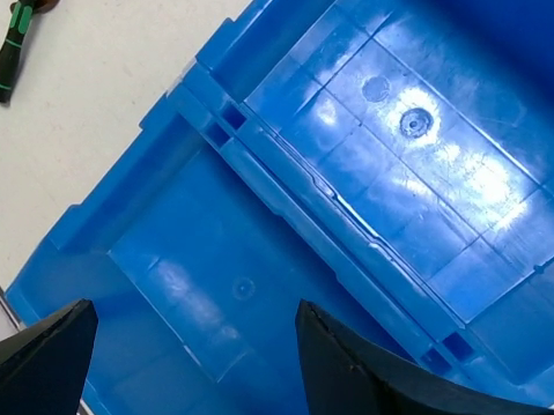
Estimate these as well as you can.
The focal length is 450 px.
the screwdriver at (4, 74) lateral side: left
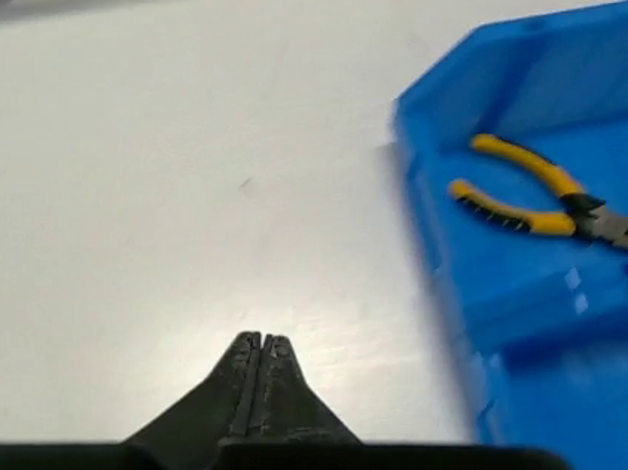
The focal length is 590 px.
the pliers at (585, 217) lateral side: right
